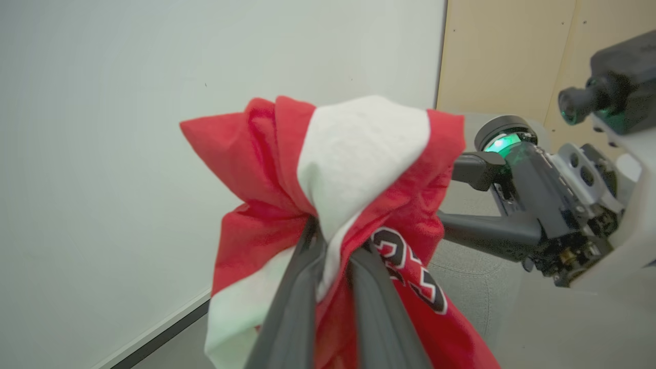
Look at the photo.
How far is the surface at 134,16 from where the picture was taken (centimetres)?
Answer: Measured from the camera, the surface at 134,16 is 44.5 cm away.
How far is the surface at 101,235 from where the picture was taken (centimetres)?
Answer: Measured from the camera, the surface at 101,235 is 49.6 cm away.
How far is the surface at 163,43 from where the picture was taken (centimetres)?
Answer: Measured from the camera, the surface at 163,43 is 49.2 cm away.
